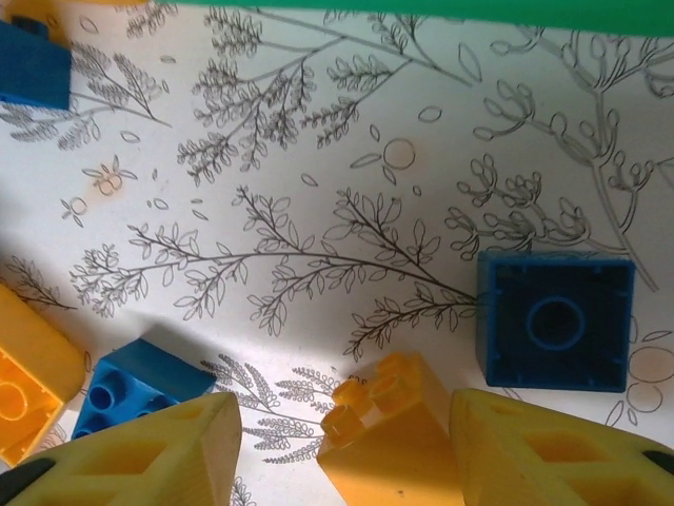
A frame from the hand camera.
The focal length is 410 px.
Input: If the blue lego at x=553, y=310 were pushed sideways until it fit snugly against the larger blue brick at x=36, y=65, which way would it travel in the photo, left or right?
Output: left
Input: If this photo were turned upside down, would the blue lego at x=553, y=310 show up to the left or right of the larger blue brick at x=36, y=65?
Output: left
